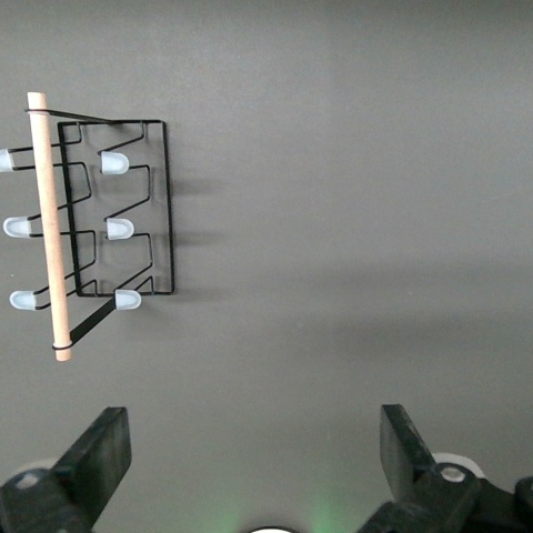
Input: Give the horizontal offset in the image from the fingertips to the wooden handle. Measure in inches.
Output: left 7.9 inches
Input: How far in front of the tool tip does the wooden handle sit along the approach axis, ignoring sideways offset in inches?
Output: 8.6 inches
Input: Gripper frame: the wooden handle's up/down offset from the tool axis in inches?
Output: up 7.5 inches
